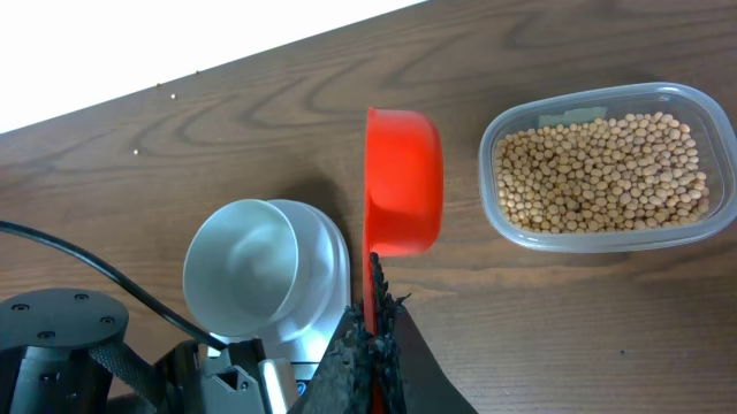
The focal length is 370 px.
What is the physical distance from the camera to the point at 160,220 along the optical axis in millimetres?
488

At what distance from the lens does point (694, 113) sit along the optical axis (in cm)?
26.0

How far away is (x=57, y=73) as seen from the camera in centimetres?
55.4

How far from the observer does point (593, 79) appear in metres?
0.356

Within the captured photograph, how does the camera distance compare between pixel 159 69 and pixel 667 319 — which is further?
pixel 159 69

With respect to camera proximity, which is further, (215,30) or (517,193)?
(215,30)

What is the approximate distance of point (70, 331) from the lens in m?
0.186

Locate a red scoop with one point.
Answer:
(403, 177)

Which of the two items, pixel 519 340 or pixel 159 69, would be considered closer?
pixel 519 340

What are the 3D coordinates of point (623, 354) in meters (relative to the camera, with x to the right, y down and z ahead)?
(0.198, 0.115, 0.282)

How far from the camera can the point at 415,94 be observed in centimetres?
41.8

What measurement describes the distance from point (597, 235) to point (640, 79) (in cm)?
19.0

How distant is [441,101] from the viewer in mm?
404

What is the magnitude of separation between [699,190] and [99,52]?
68.6cm

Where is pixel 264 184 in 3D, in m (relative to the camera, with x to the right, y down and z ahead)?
(-0.121, -0.024, 0.450)

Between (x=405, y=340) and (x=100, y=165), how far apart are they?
651mm

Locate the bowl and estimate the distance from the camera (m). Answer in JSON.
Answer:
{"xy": [255, 270], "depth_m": 0.379}

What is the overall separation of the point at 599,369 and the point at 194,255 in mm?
353

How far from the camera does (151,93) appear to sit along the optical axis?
580 mm
